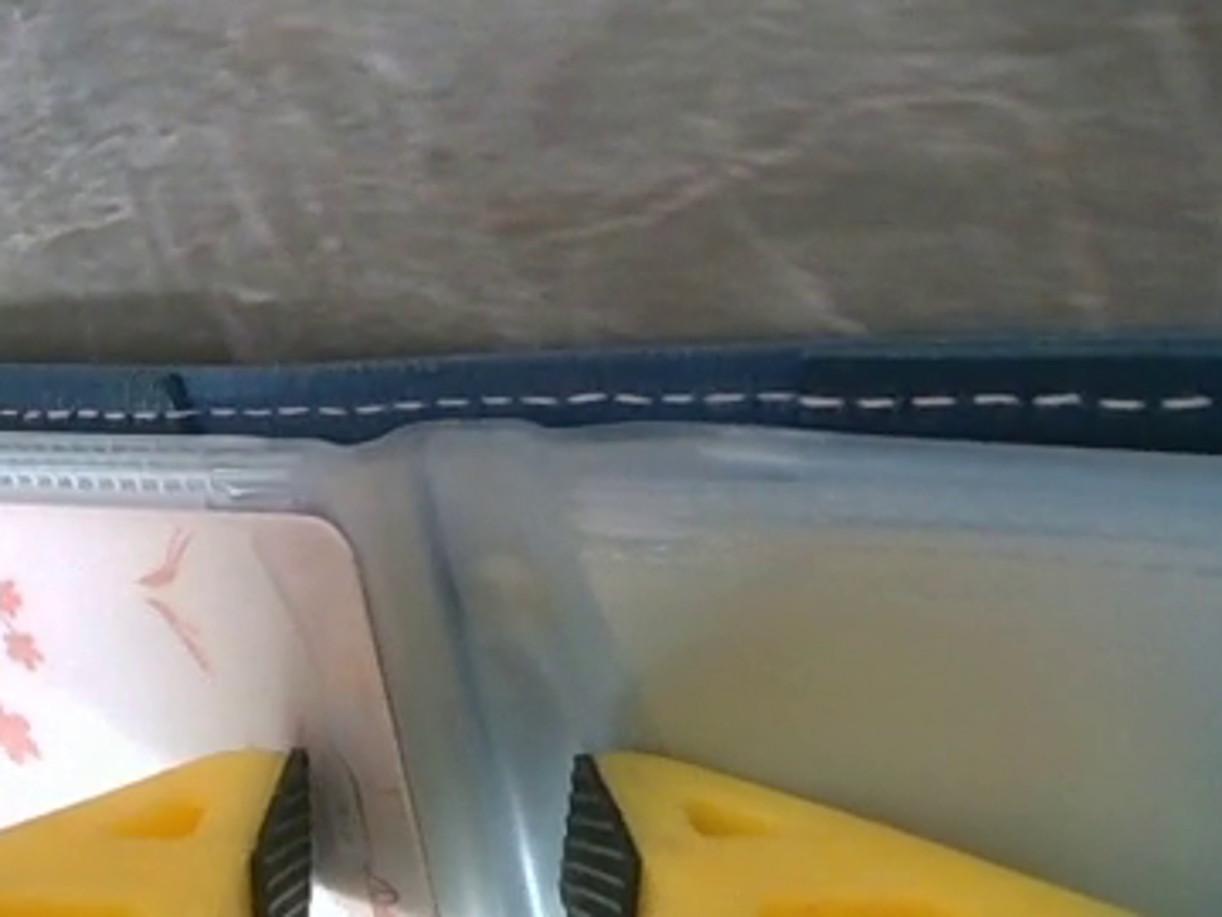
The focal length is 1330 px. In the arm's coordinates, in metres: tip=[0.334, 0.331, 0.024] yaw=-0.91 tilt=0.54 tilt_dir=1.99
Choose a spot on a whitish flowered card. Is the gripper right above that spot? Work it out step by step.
Whitish flowered card: at (49, 650)
Where the gripper would land: (466, 788)
Offset right in the picture ≈ -0.040 m
Offset up in the picture ≈ -0.001 m
Picture right, in the arm's axes = (cos(yaw), sin(yaw)) = (cos(-0.91), sin(-0.91)) = (0.614, -0.790)
Picture up, in the arm's axes = (-sin(yaw), cos(yaw)) = (0.790, 0.614)
Move = offset right × picture right + offset up × picture up = -0.040 × (0.614, -0.790) + (-0.001) × (0.790, 0.614) = (-0.025, 0.031) m
Target = tip + move = (0.334, 0.331) + (-0.025, 0.031) = (0.309, 0.362) m
Distance to move = √((-0.025)² + 0.031²) = 0.040 m
Lined up (within 0.02 m)? 0.040 ≥ 0.02, so no
